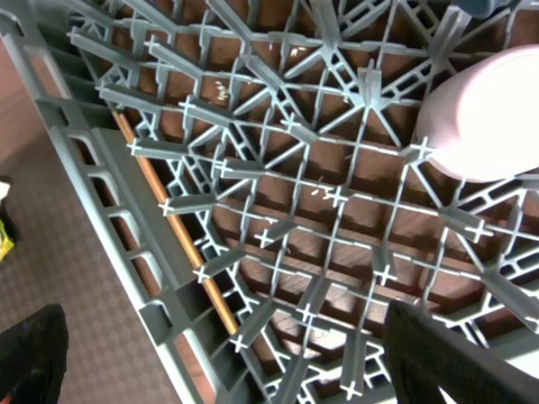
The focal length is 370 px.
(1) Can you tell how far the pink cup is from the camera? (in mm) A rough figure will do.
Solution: 174 mm
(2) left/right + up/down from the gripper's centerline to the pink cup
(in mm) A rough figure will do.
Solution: right 132 mm, up 37 mm
